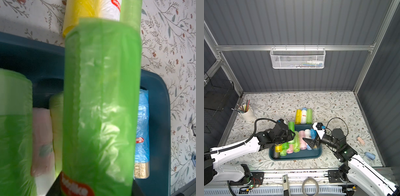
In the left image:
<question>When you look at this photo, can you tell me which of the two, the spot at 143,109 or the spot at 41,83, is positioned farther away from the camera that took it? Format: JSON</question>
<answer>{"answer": "spot at 143,109"}</answer>
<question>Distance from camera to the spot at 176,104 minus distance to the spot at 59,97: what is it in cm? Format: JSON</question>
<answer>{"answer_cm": 26.7}</answer>
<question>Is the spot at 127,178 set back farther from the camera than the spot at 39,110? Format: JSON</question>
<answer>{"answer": false}</answer>
